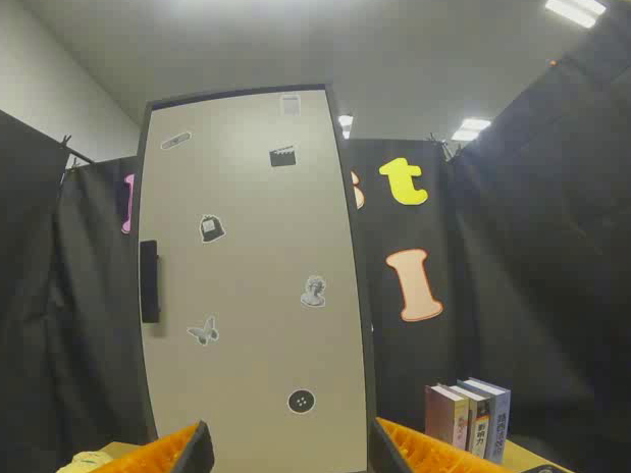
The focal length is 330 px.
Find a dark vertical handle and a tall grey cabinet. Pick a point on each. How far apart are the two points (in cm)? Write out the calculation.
Dark vertical handle: at (150, 281), depth ≈ 45.8 cm
Tall grey cabinet: at (254, 292), depth ≈ 46.9 cm
Offset in the image plane ≈ 15.8 cm
Depth offset = 46.9 − 45.8 = 1.1 cm
Total distance = √(offset in the image plane² + depth offset²) = √(15.8² + 1.1²) = 15.8 cm
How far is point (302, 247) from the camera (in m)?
0.48
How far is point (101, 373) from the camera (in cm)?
108.7
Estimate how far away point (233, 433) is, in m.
0.42
